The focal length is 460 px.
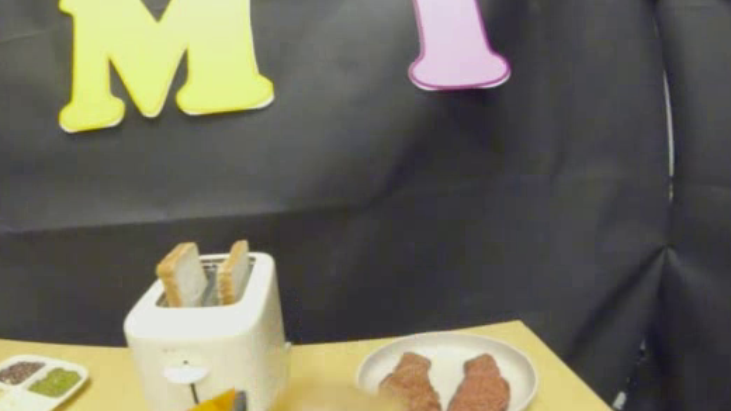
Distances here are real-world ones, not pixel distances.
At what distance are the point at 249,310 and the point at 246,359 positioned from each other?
0.158ft

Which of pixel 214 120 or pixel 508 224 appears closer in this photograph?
pixel 214 120

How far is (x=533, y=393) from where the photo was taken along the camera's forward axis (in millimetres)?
412

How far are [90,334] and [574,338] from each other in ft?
3.00

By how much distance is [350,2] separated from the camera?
26.32 inches

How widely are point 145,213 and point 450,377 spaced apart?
0.52 meters

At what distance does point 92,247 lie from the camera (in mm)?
640

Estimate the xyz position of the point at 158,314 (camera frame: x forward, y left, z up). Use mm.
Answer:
(347, 173, -106)

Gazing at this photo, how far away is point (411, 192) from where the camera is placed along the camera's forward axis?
72.0 cm

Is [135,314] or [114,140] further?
[114,140]

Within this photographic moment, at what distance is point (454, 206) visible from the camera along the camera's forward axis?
735mm

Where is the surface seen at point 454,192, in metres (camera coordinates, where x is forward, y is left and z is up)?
(0.731, -0.146, 0.025)

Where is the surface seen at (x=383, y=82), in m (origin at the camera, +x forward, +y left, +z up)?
(0.690, -0.033, 0.217)

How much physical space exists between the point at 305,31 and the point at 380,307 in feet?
1.70

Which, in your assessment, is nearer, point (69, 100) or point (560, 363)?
point (560, 363)

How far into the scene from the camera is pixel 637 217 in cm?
78.0

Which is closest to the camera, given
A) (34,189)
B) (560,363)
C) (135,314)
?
(135,314)

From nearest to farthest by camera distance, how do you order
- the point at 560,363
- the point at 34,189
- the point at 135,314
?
1. the point at 135,314
2. the point at 560,363
3. the point at 34,189

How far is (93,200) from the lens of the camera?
0.63 metres

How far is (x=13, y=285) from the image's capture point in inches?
24.11

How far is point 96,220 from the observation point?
0.64 m

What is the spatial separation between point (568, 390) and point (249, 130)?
0.60m

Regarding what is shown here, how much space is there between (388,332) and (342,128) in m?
0.39
